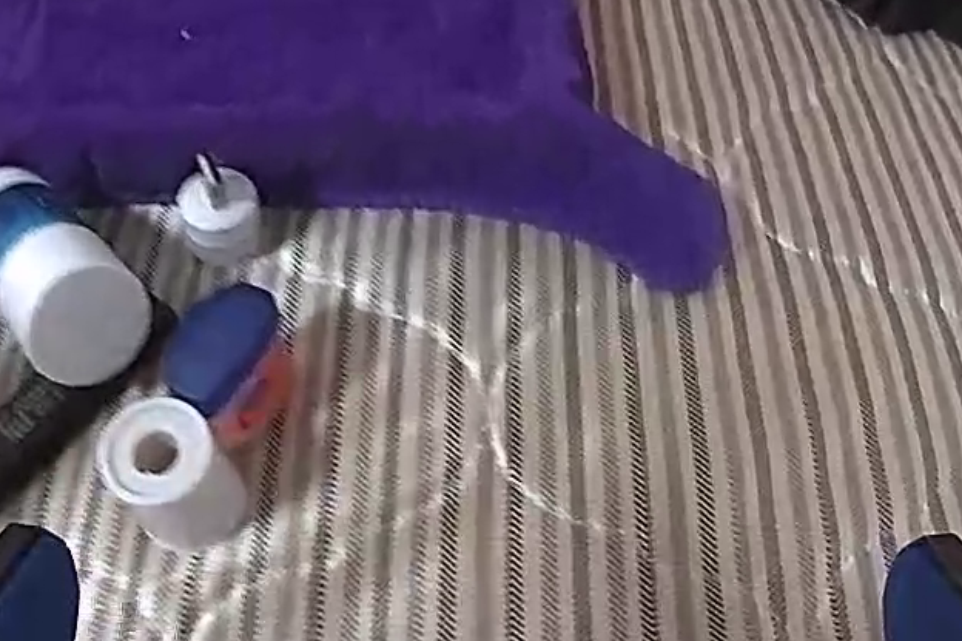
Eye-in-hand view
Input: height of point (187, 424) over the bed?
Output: Roughly 1.1in.
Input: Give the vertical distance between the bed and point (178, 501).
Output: Roughly 1.0in.
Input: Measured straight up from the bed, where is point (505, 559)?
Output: Roughly 0.0in.
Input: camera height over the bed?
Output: Roughly 8.6in.
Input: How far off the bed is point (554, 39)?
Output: Roughly 1.4in.
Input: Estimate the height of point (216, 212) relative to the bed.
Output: Roughly 0.9in.
